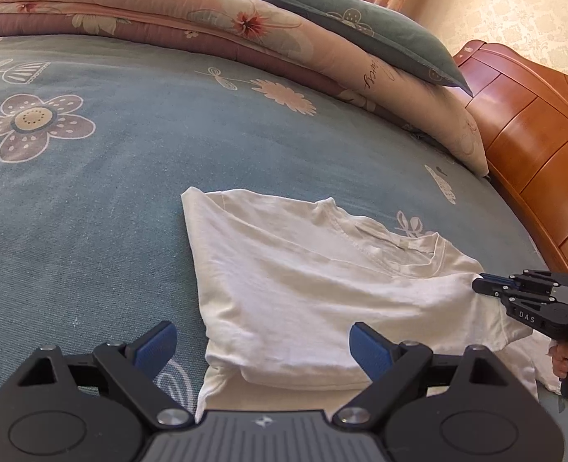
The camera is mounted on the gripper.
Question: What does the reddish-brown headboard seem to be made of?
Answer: Polished wood

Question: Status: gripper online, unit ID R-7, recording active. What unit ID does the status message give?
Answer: The unit ID is R-7.

Question: Given 50 centimetres, is the white T-shirt at [308, 280] nearer the camera than that? Write 1 for yes and 0 for no.
Answer: 1

Question: Is it the blue flowered bedspread at [59, 205] or the point at [242, 78] that's closer to the camera?
Answer: blue flowered bedspread at [59, 205]

Question: which one is more distant the point at [87, 80] or the point at [356, 78]
Answer: point at [356, 78]

Question: The point at [392, 280] is how far from the camera? (in centimeters)
Answer: 31.3

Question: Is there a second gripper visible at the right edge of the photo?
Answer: Yes, there is.

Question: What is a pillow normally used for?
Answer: It is used to support the head while resting or sleeping.

